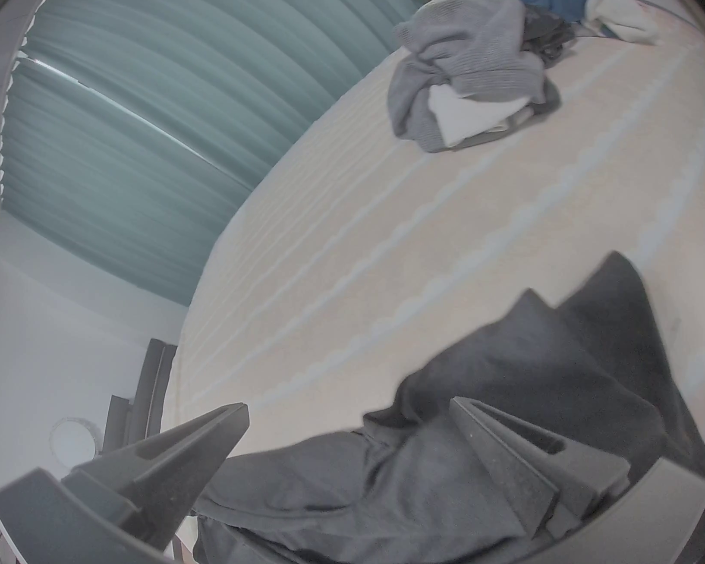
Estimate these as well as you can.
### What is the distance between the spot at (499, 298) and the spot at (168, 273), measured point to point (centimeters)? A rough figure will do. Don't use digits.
Two hundred thirty-nine centimetres

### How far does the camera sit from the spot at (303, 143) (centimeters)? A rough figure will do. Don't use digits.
Eighty-three centimetres

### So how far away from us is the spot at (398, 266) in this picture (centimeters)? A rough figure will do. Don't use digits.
Twenty centimetres

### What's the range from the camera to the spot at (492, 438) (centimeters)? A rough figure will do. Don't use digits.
Six centimetres

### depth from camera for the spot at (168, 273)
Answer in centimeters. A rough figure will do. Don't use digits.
One hundred seventy centimetres

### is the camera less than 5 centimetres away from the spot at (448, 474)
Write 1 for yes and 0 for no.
0

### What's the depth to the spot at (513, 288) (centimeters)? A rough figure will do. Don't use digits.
Thirteen centimetres

